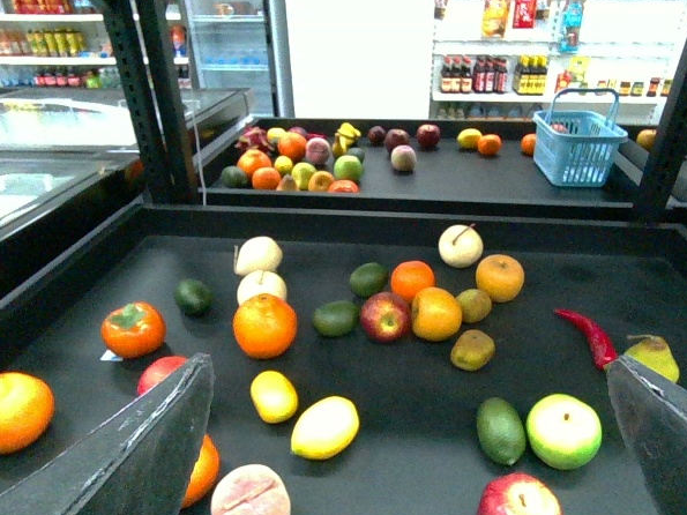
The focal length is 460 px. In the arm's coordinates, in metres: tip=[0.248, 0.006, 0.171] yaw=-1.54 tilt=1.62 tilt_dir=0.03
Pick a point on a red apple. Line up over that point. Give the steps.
Red apple: pixel (520, 508)
Spot straight below the gripper: below the picture
Gap right in the picture: about 0.132 m
Gap up in the picture: about 0.213 m
Picture right, in the arm's axes = (cos(yaw), sin(yaw)) = (cos(-1.54), sin(-1.54)) = (0.031, -1.000)
Picture up, in the arm's axes = (-sin(yaw), cos(yaw)) = (1.000, 0.031)
Move = gap right * picture right + gap up * picture up = 0.132 * (0.031, -1.000) + 0.213 * (1.000, 0.031) = (0.217, -0.125) m
New position = tip + move = (0.248, 0.006) + (0.217, -0.125) = (0.465, -0.119) m
Distance to move = sqrt(0.217^2 + (-0.125)^2) = 0.250 m
Lined up before moving (within 0.02 m)? 0.250 >= 0.02, so no
